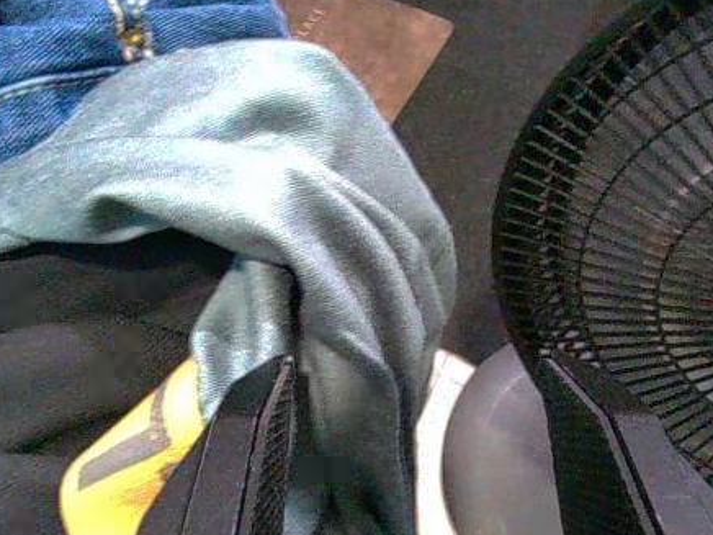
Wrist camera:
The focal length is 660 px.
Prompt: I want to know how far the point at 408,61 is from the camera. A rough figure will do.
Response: Estimated at 94 cm.

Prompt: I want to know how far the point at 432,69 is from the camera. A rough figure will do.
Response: Estimated at 93 cm.

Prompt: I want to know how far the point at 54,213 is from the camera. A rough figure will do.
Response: Estimated at 13 cm.

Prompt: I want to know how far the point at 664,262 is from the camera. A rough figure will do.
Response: Estimated at 34 cm.

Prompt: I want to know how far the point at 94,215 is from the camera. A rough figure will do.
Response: Estimated at 13 cm.

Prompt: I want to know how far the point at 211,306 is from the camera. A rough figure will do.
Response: Estimated at 12 cm.

